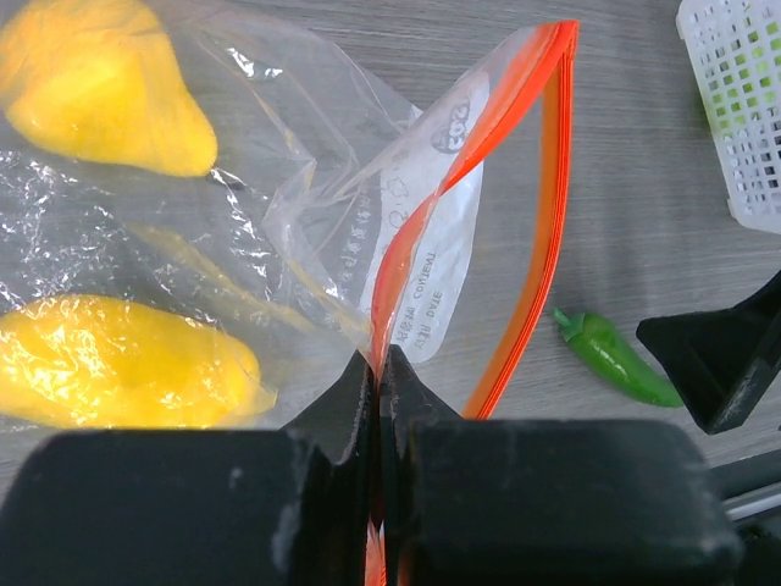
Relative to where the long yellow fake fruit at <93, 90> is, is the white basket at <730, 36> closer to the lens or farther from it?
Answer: farther
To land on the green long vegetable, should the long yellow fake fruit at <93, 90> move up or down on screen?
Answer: down
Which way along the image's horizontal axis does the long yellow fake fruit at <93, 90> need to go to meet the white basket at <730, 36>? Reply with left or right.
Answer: right
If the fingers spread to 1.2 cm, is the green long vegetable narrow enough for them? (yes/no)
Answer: no
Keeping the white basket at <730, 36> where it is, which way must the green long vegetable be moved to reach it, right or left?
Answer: right
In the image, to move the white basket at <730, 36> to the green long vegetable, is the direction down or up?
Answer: down
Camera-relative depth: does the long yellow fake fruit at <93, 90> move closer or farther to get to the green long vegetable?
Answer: farther
